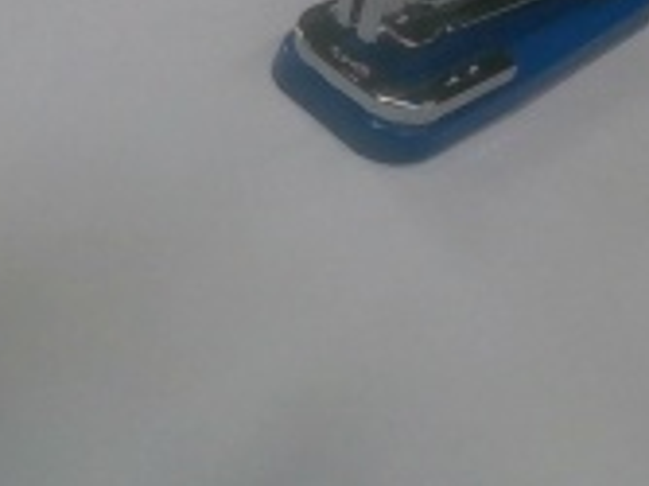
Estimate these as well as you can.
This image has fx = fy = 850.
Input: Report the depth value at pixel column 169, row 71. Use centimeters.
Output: Pixel column 169, row 71 sits about 24.8 cm away.
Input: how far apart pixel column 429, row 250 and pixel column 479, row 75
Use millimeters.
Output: ~57 mm
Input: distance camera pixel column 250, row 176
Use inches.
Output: 8.8 in, roughly.
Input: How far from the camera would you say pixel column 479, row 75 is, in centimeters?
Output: Close to 24.0 cm.
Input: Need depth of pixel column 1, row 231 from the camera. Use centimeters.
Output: Maybe 19.9 cm.
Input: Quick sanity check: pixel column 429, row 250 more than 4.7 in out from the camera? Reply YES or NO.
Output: YES
